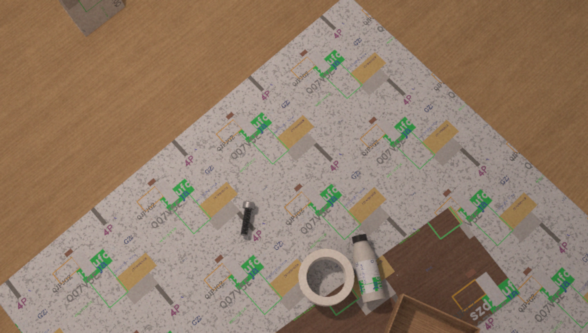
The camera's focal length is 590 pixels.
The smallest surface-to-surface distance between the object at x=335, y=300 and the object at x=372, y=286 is 0.7 centimetres.
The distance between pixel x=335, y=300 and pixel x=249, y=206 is 25.1 centimetres.
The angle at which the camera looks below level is 74 degrees.
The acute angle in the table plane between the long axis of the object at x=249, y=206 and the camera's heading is 12 degrees.
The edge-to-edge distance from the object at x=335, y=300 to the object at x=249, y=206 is 12.4 centimetres.
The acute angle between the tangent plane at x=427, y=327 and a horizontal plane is 0 degrees.
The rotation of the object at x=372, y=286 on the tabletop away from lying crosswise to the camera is 78 degrees.
